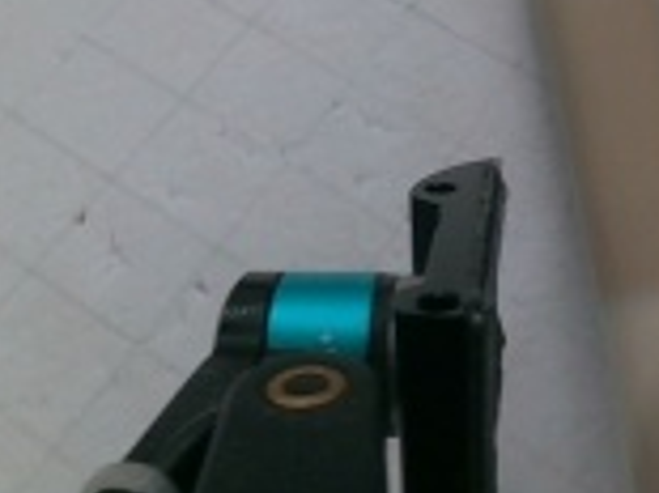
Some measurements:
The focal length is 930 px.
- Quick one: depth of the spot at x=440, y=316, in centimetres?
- The spot at x=440, y=316 sits about 7.1 cm away.
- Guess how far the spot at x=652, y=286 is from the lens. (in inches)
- Maybe 5.2 in.
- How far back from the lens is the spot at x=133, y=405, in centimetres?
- I'd say 15.5 cm.
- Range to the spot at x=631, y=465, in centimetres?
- Approximately 12.9 cm.
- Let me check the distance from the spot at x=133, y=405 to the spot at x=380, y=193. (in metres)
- About 0.052 m apart.
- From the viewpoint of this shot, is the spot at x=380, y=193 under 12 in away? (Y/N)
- Y.
